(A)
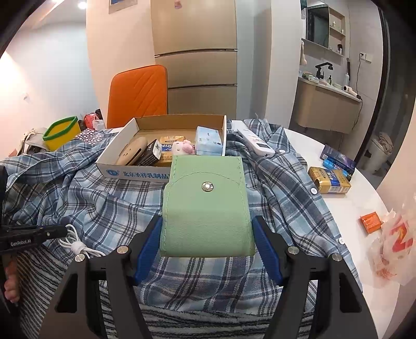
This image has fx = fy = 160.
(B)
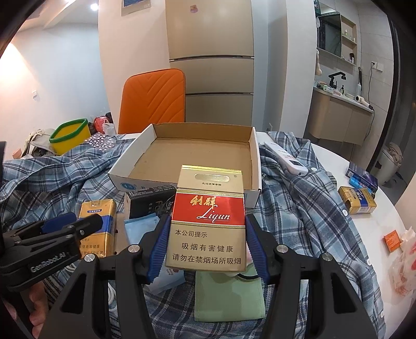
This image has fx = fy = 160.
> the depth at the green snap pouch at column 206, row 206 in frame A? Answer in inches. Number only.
4.9
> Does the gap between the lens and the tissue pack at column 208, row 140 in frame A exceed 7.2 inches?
yes
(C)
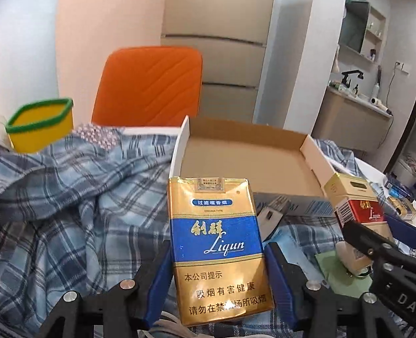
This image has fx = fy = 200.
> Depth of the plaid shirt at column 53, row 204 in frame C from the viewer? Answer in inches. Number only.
6.7
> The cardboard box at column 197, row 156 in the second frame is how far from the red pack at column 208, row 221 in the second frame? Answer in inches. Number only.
8.6
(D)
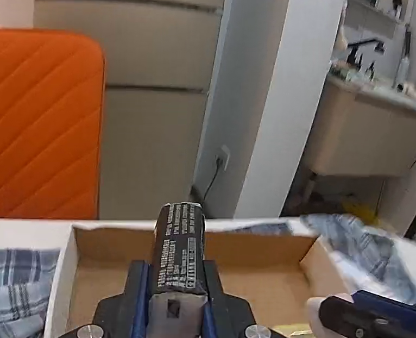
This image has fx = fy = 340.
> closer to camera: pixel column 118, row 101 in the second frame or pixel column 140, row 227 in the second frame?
pixel column 140, row 227 in the second frame
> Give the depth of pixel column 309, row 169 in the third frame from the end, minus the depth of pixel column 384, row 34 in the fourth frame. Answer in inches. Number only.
-56.8
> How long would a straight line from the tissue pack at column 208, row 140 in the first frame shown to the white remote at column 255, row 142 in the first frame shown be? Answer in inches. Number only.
4.1
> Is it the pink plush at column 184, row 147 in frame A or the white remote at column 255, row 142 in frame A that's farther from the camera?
white remote
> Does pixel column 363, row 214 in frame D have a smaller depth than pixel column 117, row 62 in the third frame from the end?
no
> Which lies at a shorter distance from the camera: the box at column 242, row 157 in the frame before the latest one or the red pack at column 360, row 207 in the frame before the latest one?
red pack
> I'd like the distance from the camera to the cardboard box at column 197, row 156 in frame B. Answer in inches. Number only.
12.5
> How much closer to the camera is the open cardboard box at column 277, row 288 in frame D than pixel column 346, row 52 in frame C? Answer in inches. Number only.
38.6
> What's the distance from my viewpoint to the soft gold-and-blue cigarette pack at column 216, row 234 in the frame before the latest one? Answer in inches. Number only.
4.2
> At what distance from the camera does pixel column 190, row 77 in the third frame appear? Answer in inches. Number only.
21.0
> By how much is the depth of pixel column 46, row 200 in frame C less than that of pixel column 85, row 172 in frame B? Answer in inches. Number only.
4.1
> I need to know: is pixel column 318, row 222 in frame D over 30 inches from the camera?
no
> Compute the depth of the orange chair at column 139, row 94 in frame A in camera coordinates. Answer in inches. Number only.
22.3
